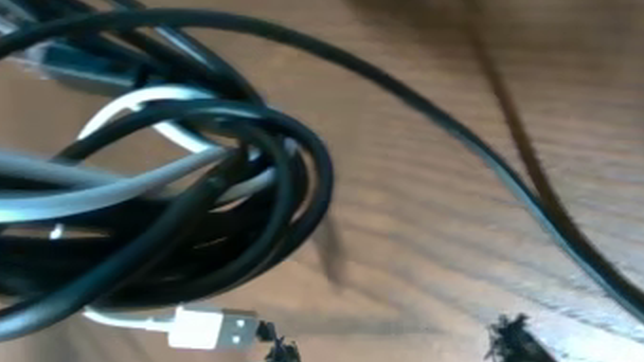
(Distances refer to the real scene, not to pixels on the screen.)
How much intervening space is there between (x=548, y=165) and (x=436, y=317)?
6.1 centimetres

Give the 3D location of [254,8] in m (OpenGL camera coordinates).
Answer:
(-0.027, 0.072, -0.260)

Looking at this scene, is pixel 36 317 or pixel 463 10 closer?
pixel 36 317

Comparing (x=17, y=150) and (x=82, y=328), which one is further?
(x=17, y=150)

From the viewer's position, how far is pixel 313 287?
0.234 meters

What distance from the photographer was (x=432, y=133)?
0.650 ft

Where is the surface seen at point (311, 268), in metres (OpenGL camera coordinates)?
(-0.003, -0.033, -0.235)

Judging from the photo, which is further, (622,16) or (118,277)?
(622,16)

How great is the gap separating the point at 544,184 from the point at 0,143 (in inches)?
15.16

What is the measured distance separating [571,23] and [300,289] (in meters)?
0.136

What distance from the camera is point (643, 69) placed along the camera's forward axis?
153 millimetres

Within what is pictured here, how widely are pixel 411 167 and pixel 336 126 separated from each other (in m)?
0.038

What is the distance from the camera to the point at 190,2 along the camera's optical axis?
0.955 ft

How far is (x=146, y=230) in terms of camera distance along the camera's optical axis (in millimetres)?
121

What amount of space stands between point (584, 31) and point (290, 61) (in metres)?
0.117

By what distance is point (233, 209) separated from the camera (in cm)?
13.5

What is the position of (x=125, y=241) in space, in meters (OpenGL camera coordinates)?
(-0.037, -0.011, -0.120)

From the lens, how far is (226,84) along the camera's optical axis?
15.1 cm

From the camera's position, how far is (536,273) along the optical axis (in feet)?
0.565

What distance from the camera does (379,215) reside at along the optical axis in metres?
0.213

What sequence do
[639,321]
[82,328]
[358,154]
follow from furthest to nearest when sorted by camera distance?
[82,328] > [358,154] > [639,321]

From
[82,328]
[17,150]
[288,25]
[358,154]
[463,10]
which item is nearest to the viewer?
[463,10]
